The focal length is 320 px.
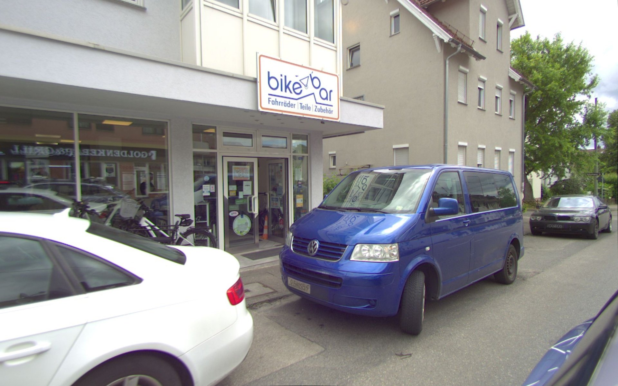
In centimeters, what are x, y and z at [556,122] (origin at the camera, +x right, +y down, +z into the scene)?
(2076, -533, 2633)

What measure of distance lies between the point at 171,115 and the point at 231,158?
1462 millimetres

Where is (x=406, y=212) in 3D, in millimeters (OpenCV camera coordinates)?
(1134, 247, 3568)

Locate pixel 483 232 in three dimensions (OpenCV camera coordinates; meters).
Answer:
(2.55, 0.59, 4.55)

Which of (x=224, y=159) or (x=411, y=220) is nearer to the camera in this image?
(x=411, y=220)

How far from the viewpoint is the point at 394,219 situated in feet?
11.4

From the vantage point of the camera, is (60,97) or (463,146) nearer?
(60,97)

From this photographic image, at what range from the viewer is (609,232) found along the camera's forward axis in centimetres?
1208

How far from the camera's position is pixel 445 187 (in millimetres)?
4727

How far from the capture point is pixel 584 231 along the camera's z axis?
10.6 metres

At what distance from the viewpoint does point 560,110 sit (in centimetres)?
2657

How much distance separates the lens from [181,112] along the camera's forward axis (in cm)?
598

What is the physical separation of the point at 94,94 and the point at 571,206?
14.3m

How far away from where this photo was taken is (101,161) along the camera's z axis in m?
10.1

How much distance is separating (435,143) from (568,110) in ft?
67.0

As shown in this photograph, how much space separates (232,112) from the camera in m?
6.09

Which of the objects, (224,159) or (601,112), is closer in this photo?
(224,159)

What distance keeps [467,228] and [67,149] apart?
53.4ft

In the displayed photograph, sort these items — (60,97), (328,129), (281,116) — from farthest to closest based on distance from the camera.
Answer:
(328,129)
(281,116)
(60,97)

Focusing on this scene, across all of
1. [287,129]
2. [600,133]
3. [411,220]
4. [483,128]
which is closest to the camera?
[411,220]

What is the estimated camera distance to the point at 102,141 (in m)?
10.0

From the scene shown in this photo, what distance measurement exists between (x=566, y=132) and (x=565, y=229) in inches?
817

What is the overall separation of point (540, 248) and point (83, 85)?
10477 mm
